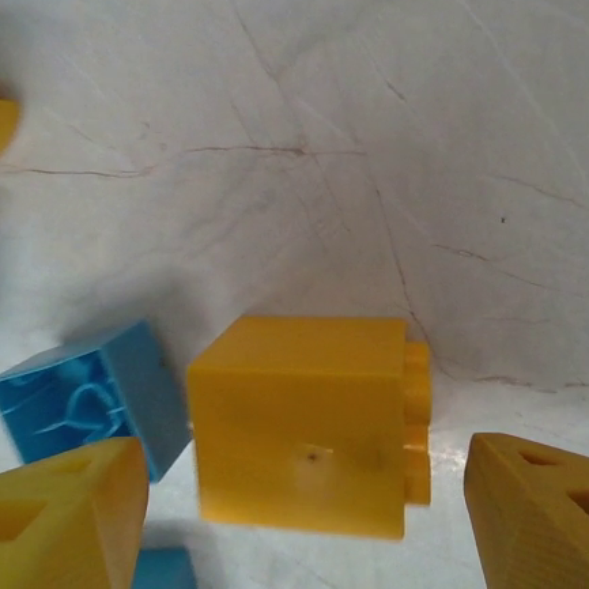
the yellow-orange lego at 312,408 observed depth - 9.2 cm
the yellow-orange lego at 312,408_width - 4.2 cm
